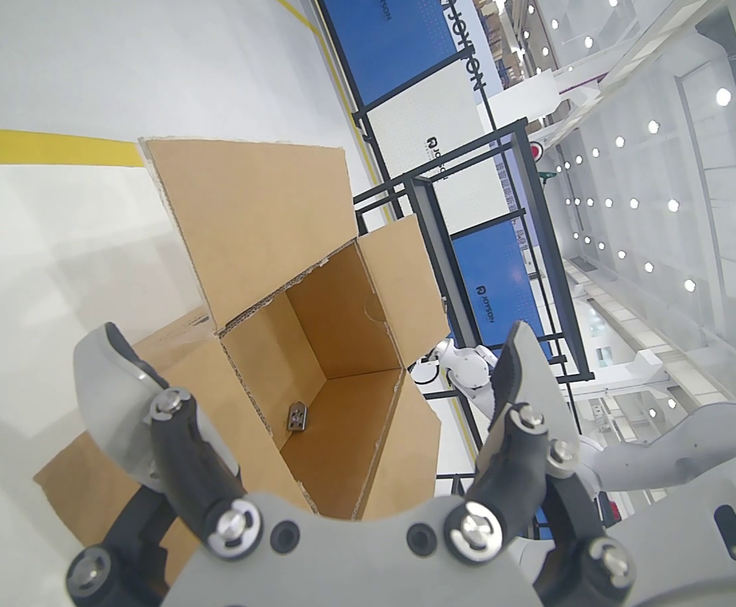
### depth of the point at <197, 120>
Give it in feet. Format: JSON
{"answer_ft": 4.4}

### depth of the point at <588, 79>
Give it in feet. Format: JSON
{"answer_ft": 12.9}

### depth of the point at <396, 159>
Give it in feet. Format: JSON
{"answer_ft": 10.2}

